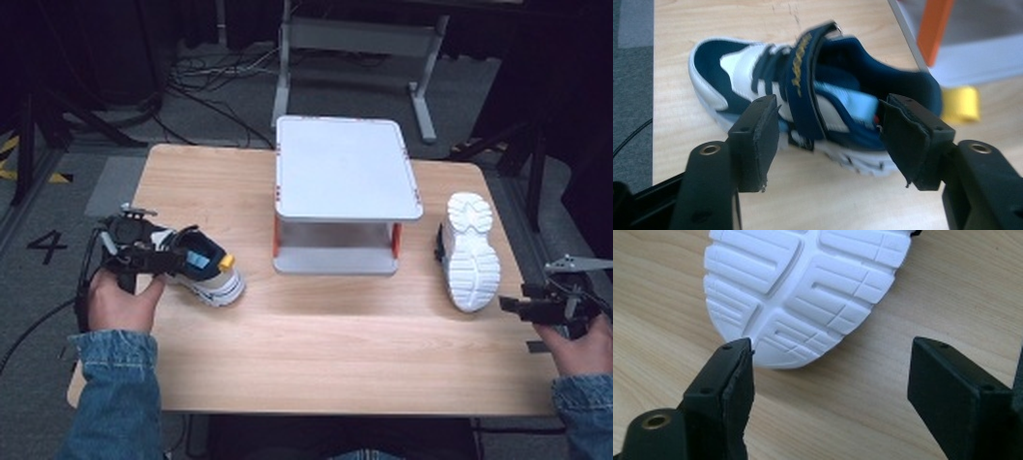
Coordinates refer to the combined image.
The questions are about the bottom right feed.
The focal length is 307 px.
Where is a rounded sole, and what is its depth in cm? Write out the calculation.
Position in the image: (813, 253)
Edges: (705, 268), (896, 268)
Span in the image = 896 - 705 = 191 px
Real span ≈ 9.7 cm
Distance = focal length * real span / span in the image = 307 * 9.7 / 191 = 15.6 cm
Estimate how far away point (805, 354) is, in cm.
15.5
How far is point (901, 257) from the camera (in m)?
0.137
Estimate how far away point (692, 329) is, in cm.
20.2
